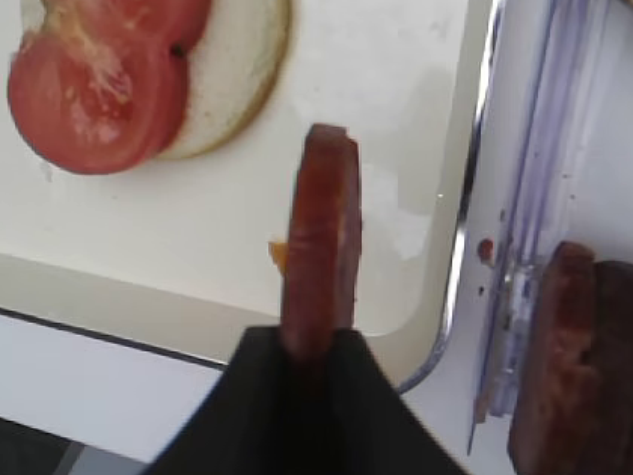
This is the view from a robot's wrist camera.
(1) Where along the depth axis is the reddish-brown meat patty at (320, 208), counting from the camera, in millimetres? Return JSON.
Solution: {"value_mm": 107}
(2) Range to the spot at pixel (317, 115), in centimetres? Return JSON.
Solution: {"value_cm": 22.3}
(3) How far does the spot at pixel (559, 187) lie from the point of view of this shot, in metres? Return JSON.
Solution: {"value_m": 0.212}
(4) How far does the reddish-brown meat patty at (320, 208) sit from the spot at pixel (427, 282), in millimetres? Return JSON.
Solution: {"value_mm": 127}
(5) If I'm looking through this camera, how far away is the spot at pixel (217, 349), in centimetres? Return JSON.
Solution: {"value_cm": 23.5}
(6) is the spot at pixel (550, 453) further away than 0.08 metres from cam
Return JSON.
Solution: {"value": true}
